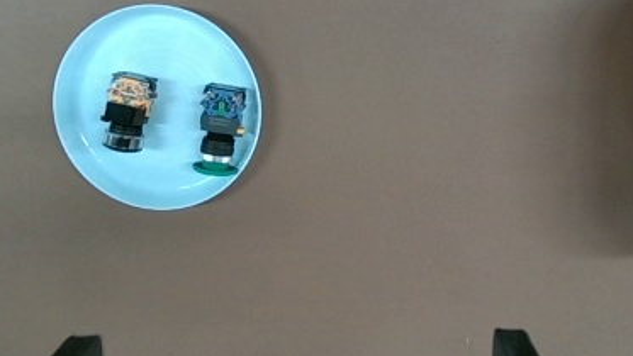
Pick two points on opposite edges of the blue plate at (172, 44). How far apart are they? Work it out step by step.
Real size ≈ 18.4 cm
Edge pixels: (157, 5), (157, 209)
Size in pixels = 209 - 5 = 204 px
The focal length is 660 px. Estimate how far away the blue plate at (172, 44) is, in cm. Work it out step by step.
Distance from the camera = focal length · real size / size in pixels = 660 · 18.4 / 204 = 59.5 cm
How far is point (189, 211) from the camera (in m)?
0.61
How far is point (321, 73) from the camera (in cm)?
59.1
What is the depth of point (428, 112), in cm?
59.4
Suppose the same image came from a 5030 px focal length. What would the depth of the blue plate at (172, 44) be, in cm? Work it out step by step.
Distance from the camera = focal length · real size / size in pixels = 5030 · 18.4 / 204 = 453.7 cm
